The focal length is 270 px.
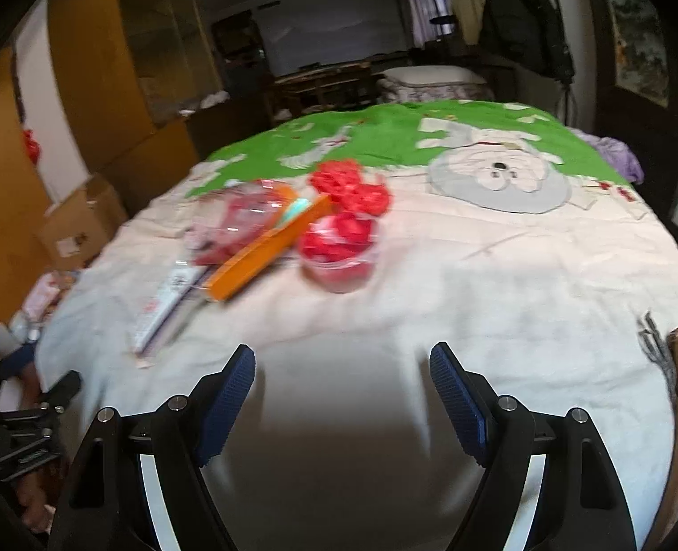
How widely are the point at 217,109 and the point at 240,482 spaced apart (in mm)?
1385

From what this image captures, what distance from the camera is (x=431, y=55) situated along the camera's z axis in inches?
87.31

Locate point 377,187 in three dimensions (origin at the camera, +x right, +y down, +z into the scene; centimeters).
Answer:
(3.0, -6.9, 20.6)

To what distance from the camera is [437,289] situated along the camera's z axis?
6.19 inches

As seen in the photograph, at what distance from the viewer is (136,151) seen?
2.428 feet

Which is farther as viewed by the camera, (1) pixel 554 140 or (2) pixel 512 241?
(1) pixel 554 140

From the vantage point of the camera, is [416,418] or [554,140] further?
[554,140]

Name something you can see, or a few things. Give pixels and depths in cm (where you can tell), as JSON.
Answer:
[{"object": "orange carton", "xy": [267, 254], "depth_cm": 17.9}, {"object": "crumpled clear-and-red wrapper", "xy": [244, 218]}, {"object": "long white medicine box", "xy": [169, 298], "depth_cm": 17.4}]

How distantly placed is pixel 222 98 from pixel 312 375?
1.56 meters

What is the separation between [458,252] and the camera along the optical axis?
175mm

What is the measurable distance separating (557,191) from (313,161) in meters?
0.32

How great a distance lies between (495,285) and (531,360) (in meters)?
0.05

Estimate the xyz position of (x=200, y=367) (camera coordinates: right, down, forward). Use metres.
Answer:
(-0.090, 0.060, 0.154)

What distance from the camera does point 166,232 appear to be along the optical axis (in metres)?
0.32

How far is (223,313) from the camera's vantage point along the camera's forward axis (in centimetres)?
18.6

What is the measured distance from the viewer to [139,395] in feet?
0.48

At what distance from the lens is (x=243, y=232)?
16.1 cm

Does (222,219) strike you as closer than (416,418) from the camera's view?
No
